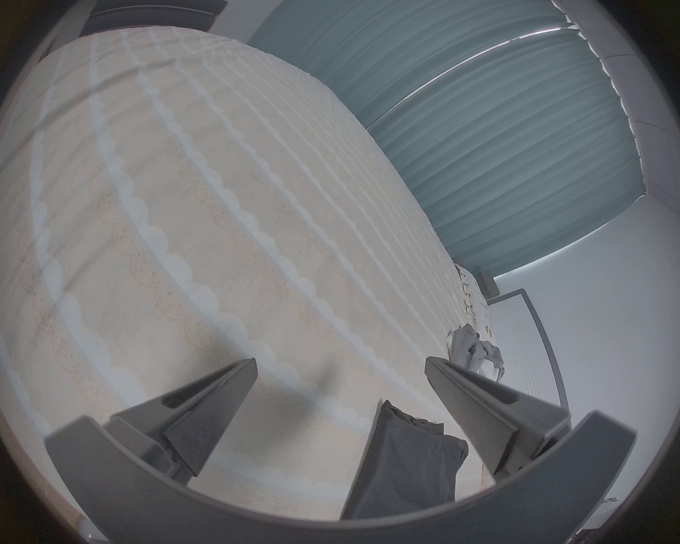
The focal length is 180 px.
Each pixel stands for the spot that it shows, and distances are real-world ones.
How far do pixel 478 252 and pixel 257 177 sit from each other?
1.812 m

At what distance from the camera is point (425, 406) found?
25.8cm

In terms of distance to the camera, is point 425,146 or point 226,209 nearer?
point 226,209

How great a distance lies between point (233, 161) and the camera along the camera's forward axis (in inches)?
6.51

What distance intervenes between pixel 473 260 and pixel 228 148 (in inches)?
73.94

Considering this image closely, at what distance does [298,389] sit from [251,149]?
270 mm

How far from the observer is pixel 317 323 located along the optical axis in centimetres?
17.4

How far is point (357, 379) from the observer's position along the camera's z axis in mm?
182

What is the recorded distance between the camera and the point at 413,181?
130.4 cm

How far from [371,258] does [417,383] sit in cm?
22.4

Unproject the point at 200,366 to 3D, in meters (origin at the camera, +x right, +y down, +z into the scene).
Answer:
(-0.088, 0.060, 0.091)

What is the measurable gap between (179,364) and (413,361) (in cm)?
31.1

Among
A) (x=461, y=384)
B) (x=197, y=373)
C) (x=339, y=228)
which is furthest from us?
(x=339, y=228)

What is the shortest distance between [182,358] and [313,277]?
136 mm

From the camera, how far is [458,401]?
6.0 cm

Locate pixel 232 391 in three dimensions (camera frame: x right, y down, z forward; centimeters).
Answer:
(-5.0, 5.6, 7.0)

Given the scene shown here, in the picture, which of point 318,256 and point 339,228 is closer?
point 318,256

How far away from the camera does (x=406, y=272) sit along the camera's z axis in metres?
0.396

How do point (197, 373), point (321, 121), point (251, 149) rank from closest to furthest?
1. point (197, 373)
2. point (251, 149)
3. point (321, 121)

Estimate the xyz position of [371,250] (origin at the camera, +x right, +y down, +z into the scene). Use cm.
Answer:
(5.6, -3.7, 31.0)

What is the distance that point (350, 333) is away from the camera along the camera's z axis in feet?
0.655

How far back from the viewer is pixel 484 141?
3.023 feet

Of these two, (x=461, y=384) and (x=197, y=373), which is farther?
(x=197, y=373)
